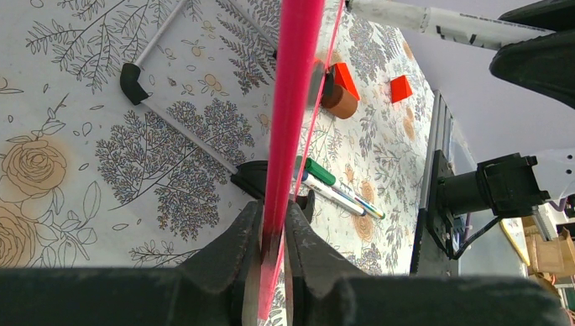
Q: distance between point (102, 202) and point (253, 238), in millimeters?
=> Best guess: 122 millimeters.
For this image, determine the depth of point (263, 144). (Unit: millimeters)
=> About 304 millimeters.
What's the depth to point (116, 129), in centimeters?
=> 21 centimeters from the camera.
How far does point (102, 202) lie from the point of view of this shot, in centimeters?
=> It's roughly 19 centimeters from the lens.
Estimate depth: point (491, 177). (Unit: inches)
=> Point (491, 177) sits about 21 inches away.
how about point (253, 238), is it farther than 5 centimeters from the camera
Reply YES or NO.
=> YES
